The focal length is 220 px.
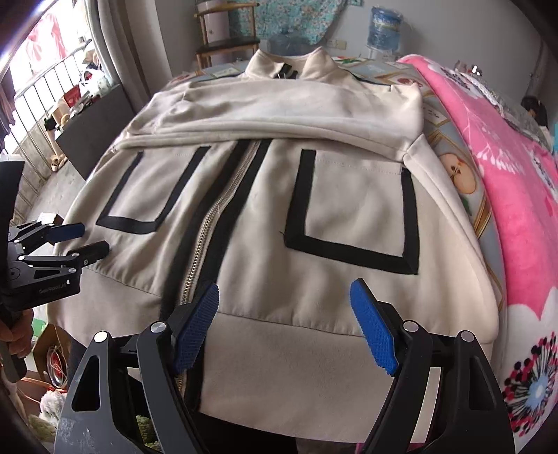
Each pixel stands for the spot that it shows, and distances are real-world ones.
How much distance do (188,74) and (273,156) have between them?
0.48 meters

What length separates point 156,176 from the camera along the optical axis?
0.713 ft

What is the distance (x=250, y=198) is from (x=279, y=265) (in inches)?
2.78

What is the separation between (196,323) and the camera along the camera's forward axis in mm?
81

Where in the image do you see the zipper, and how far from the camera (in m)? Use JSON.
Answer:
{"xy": [205, 230], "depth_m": 0.179}

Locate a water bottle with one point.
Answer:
(384, 27)

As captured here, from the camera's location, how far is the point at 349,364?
0.12 meters

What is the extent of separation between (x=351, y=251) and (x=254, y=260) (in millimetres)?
78

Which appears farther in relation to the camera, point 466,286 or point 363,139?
point 363,139

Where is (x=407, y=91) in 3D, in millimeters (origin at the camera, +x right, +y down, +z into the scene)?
(207, -239, 263)

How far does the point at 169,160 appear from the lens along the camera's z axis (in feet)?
0.75

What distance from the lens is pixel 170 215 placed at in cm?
18.9

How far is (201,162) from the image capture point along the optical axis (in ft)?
0.72

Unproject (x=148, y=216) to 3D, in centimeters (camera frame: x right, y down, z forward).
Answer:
(-14.1, -1.7, 19.2)

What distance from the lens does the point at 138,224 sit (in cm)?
18.9

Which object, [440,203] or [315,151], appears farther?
[315,151]

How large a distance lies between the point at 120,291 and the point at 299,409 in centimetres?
17.9

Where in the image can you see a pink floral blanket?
[517, 217]

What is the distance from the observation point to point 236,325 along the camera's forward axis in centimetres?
14.0
